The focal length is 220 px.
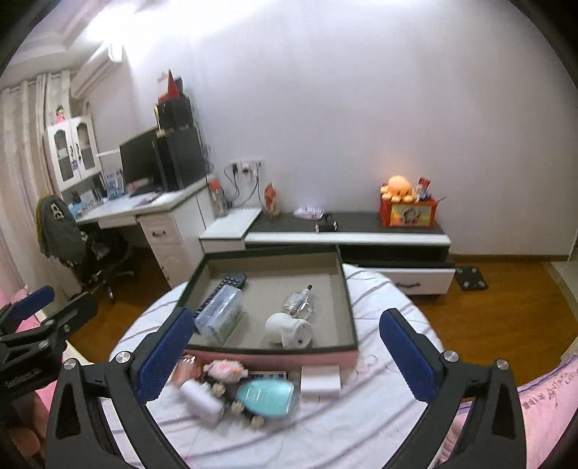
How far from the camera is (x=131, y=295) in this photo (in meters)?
1.544

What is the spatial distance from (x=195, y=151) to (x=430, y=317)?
5.816 ft

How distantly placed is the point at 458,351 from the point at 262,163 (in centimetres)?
161.9

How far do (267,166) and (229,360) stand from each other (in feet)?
4.275

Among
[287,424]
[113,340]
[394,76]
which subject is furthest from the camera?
[113,340]

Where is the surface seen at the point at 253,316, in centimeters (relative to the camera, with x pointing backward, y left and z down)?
(-37.2, 5.5, 12.0)

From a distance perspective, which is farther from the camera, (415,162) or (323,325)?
(415,162)

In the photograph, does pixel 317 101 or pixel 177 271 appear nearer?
pixel 317 101

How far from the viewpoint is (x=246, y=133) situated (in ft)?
4.207

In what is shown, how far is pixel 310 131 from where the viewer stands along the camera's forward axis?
47.39 inches

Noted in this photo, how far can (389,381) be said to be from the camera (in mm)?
234

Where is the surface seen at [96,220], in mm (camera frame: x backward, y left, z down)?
(-1258, 1456, -207)

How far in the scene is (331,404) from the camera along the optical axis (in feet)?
0.737

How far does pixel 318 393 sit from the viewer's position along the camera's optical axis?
231 millimetres

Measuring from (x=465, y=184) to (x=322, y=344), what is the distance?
1.522 m

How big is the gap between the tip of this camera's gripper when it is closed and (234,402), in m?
0.181

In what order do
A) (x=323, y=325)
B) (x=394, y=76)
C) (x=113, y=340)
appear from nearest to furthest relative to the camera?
(x=323, y=325), (x=394, y=76), (x=113, y=340)

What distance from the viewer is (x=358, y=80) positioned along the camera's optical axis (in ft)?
3.169

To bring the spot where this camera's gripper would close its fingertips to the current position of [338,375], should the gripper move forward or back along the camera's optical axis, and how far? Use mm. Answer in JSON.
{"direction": "forward", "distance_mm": 114}

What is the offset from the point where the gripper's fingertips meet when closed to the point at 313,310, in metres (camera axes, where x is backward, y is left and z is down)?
(-0.237, -0.047, 0.071)

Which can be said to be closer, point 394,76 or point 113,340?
point 394,76

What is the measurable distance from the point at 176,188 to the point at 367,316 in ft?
4.197

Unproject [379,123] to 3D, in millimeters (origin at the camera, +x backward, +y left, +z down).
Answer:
(-1077, -558, -729)

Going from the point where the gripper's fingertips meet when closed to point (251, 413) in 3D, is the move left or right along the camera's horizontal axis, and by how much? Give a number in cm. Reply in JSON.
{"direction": "left", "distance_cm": 4.1}

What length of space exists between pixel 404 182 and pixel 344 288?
0.992m

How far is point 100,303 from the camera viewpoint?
1466 mm

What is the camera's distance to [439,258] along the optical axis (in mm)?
1046
